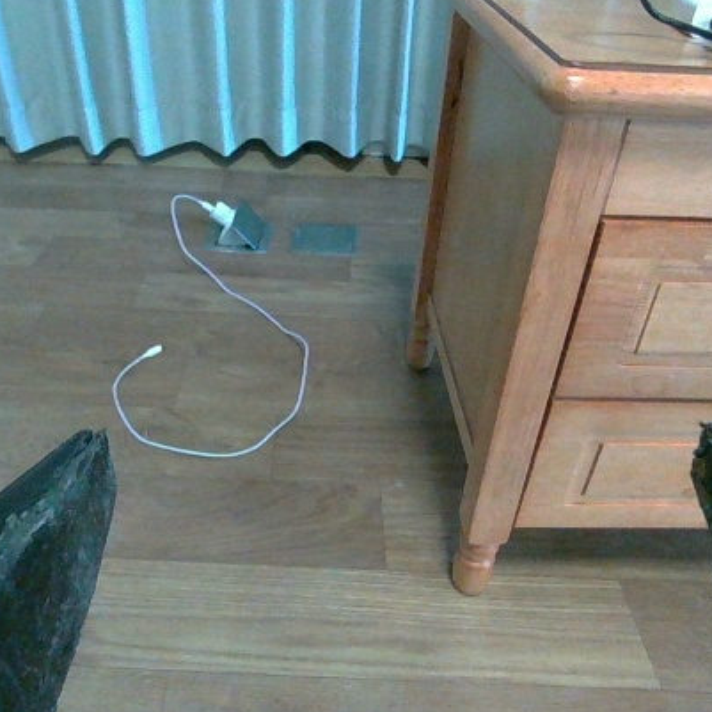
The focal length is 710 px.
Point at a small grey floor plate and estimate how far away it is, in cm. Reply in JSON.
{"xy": [309, 237], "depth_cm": 133.6}
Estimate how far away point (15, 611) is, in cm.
7.6
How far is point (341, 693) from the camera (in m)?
0.612
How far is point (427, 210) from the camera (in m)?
0.857
